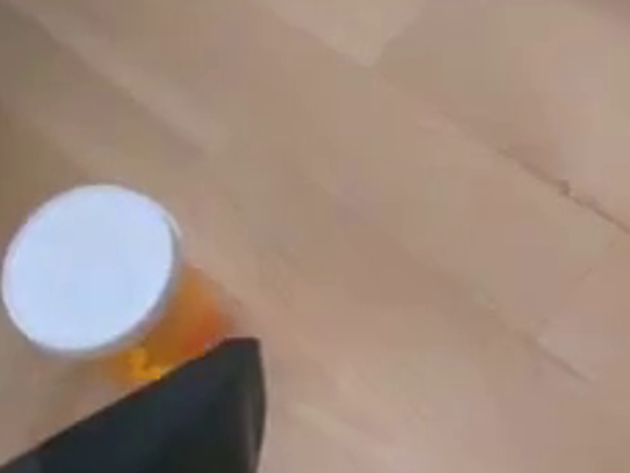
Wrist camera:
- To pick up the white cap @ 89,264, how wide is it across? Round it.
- 5 centimeters
